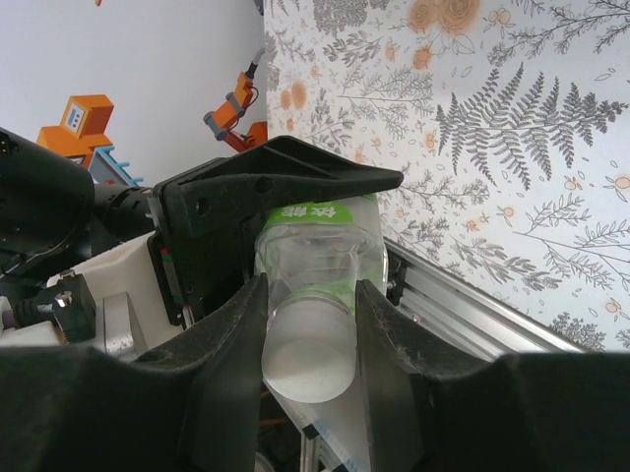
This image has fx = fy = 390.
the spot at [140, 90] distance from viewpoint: 23.8 in
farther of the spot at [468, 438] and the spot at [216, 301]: the spot at [216, 301]
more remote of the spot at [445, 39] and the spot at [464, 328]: the spot at [464, 328]
